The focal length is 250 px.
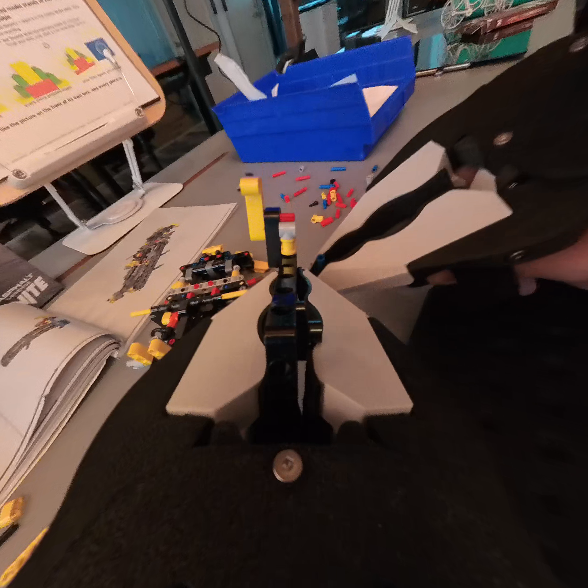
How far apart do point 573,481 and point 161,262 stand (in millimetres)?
406

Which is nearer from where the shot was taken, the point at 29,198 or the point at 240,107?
the point at 240,107

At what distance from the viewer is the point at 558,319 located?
0.150 metres

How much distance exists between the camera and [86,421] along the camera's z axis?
21.5cm

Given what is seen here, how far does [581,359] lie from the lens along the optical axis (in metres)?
0.134

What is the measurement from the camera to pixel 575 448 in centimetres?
11.4

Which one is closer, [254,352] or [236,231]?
[254,352]

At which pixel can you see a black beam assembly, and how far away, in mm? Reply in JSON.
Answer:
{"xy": [280, 242], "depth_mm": 130}

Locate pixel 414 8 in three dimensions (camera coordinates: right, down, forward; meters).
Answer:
(1.329, -3.154, 2.728)

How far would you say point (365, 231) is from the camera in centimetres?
13.7

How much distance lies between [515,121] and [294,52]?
0.762 meters

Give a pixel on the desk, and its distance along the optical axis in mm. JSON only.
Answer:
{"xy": [375, 305], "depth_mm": 214}

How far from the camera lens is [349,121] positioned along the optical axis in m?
0.344

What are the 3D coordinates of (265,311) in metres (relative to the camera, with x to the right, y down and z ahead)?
(-0.011, 0.007, 0.098)

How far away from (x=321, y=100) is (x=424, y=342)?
34.9 cm

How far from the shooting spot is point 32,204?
1.686m

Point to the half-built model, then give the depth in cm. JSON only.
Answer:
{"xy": [203, 286], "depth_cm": 24.9}

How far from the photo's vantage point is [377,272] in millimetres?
120

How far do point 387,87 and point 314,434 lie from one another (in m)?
0.569

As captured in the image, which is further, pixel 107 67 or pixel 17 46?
pixel 107 67
